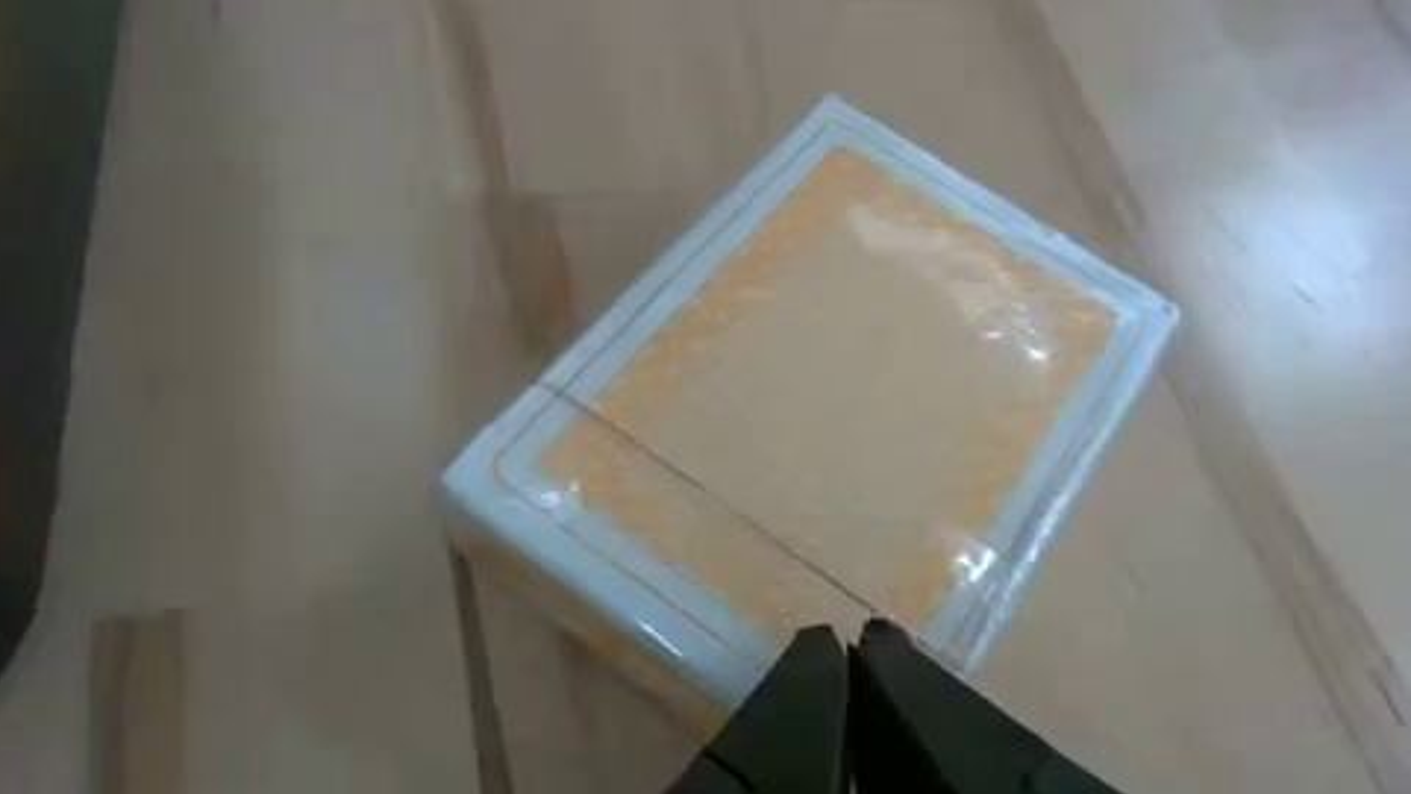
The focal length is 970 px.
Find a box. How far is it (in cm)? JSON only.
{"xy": [792, 454], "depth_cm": 12.8}
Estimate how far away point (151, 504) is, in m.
0.13
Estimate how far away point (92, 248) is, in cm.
14.4
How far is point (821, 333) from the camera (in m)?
0.14
